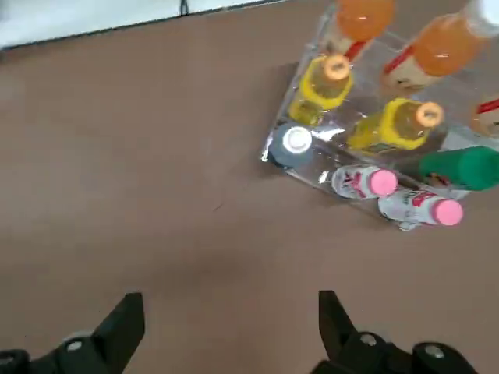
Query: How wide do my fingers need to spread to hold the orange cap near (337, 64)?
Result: 3 cm
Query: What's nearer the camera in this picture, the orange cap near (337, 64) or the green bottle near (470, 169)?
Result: the orange cap
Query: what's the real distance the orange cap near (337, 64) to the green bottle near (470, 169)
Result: 26 cm
